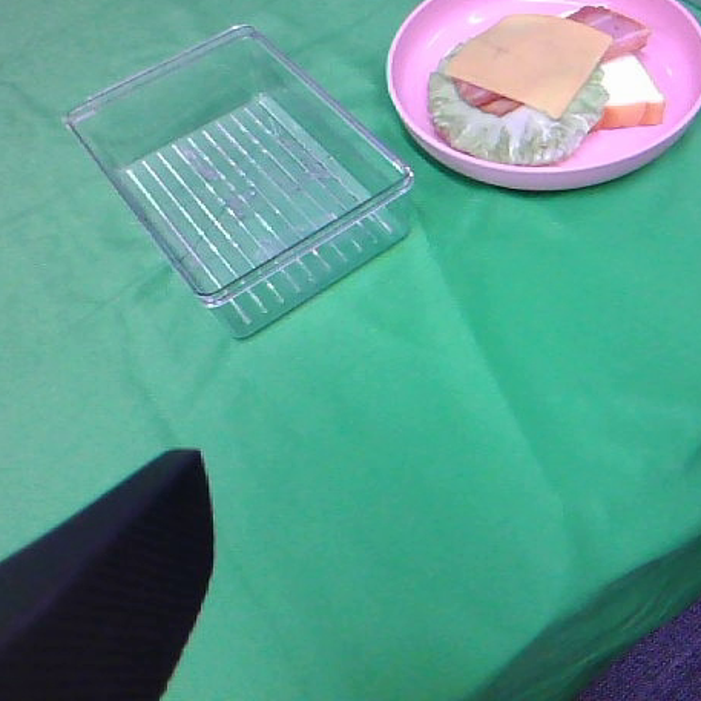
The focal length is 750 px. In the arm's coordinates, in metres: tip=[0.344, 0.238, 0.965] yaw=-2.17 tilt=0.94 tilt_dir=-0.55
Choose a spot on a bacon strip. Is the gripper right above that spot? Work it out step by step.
Bacon strip: at (628, 32)
Where the gripper would land: (485, 682)
Error right in the image ≈ 0.101 m
Error up in the image ≈ 0.383 m
Image right, in the arm's axes = (cos(yaw), sin(yaw)) = (cos(-2.17), sin(-2.17)) = (-0.564, -0.826)
Image up, in the arm's axes = (-sin(yaw), cos(yaw)) = (0.826, -0.564)
Move = error right × image right + error up × image up = 0.101 × (-0.564, -0.826) + 0.383 × (0.826, -0.564) = (0.259, -0.299) m
New position = tip + move = (0.344, 0.238) + (0.259, -0.299) = (0.603, -0.061) m
Distance to move = √(0.259² + (-0.299)²) = 0.396 m
Lined up (within 0.02 m)? 0.396 ≥ 0.02, so no
